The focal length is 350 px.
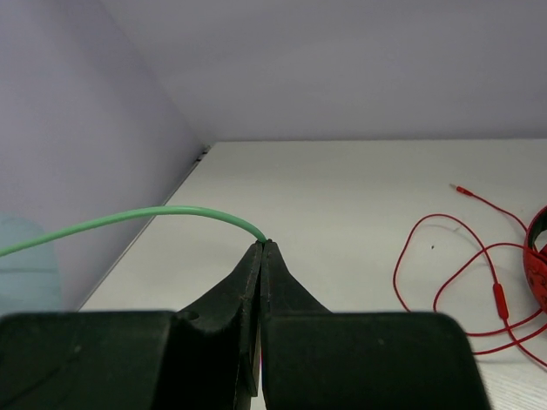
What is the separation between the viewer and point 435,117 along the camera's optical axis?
22.79 inches

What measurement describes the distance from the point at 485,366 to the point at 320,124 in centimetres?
51.2

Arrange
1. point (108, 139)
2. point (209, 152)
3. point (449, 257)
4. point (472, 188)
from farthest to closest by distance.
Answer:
point (209, 152) > point (108, 139) > point (472, 188) > point (449, 257)

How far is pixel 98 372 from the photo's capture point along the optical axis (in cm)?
3.0

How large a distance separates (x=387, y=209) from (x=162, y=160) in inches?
24.00

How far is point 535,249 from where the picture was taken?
38.1cm

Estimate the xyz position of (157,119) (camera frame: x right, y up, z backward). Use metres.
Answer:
(-0.300, 0.220, -0.889)

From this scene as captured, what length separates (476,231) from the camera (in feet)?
1.501

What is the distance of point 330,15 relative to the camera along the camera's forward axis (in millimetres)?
531

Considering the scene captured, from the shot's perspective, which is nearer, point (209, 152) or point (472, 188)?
point (472, 188)

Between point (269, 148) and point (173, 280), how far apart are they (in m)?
0.371

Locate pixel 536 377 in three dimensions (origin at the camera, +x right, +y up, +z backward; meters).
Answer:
(0.258, -0.169, -0.330)

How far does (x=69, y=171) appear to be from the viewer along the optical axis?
0.734 metres

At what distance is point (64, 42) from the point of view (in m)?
0.708

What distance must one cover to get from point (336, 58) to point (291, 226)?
299 millimetres

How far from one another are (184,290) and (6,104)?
0.481m

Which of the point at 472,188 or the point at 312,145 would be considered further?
the point at 312,145

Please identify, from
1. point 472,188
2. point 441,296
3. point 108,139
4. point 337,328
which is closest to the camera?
point 337,328

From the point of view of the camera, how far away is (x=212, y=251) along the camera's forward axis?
65.8 cm

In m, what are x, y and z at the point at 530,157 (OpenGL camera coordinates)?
(0.379, 0.071, -0.500)

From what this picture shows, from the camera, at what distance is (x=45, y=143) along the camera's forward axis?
2.282 ft

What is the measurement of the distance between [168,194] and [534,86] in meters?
0.803

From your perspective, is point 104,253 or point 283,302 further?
point 104,253
